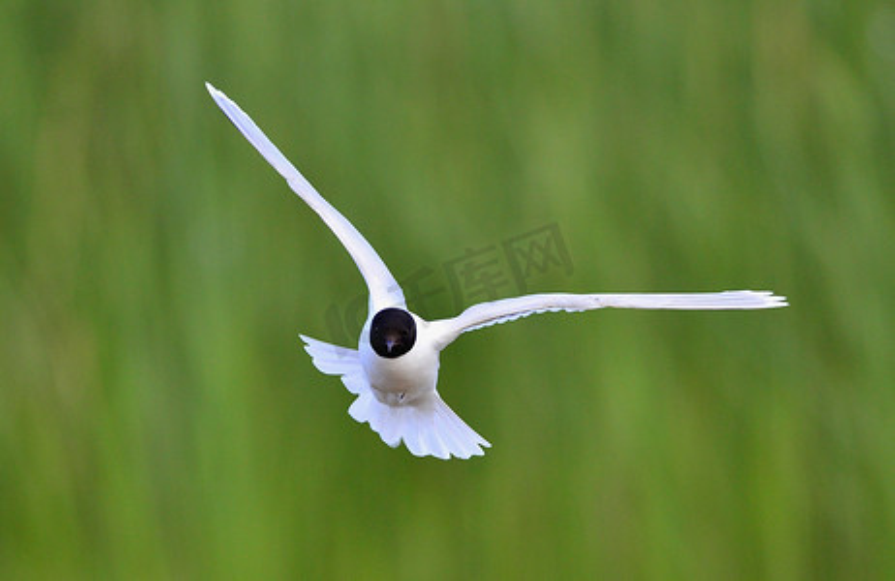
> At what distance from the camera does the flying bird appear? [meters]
1.70 m
